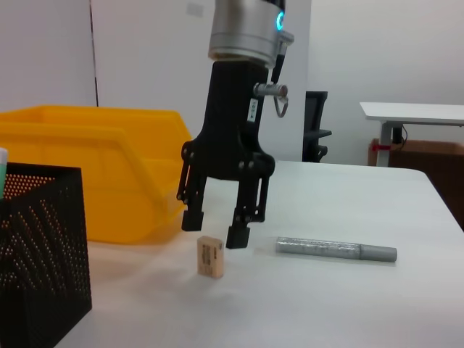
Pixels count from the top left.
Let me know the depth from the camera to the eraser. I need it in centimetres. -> 37.5
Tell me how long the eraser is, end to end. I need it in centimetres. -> 3.6
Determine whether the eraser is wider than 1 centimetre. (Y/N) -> Y
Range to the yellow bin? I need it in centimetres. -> 41.7
